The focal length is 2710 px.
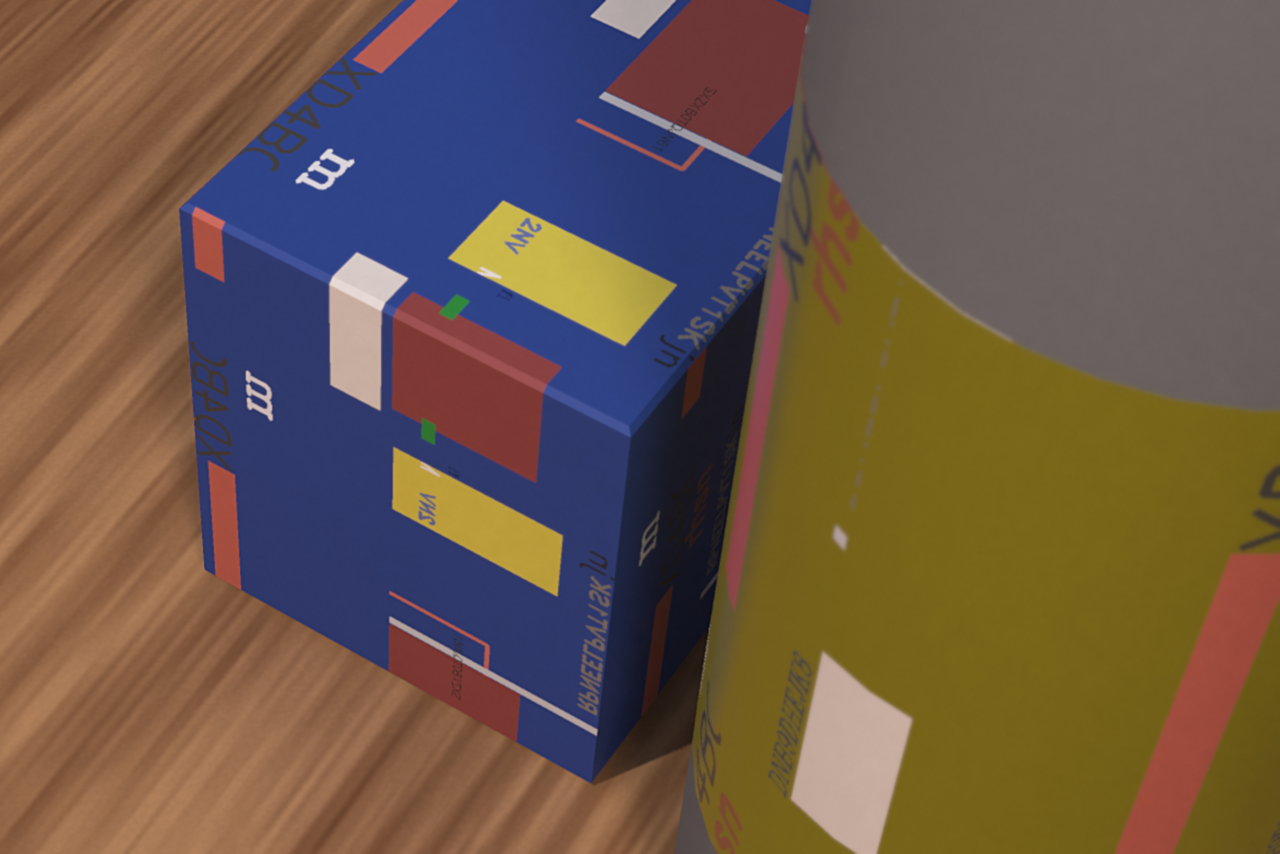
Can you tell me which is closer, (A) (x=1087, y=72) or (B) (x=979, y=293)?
(A) (x=1087, y=72)

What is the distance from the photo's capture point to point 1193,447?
9.15 inches

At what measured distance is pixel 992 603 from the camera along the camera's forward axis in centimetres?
25.5

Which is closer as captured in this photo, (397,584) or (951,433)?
(951,433)

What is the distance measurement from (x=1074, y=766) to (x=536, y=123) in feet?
0.41

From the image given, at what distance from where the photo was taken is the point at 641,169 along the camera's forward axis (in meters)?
0.35

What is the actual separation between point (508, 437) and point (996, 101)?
12.9 cm

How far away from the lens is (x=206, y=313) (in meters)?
0.35

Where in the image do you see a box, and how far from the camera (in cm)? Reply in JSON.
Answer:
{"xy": [496, 346], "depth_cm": 32.8}

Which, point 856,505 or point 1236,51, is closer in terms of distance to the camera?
point 1236,51

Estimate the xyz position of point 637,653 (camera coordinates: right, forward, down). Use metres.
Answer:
(0.000, 0.367, 0.031)

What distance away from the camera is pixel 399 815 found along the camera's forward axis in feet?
1.22

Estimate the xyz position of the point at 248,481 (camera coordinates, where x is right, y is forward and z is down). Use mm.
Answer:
(-54, 373, 7)

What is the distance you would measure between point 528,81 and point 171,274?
0.10 meters

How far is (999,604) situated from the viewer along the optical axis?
0.26 metres

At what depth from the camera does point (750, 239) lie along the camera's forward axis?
344 mm

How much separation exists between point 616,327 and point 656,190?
0.03m

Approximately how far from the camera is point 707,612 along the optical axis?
1.284 ft
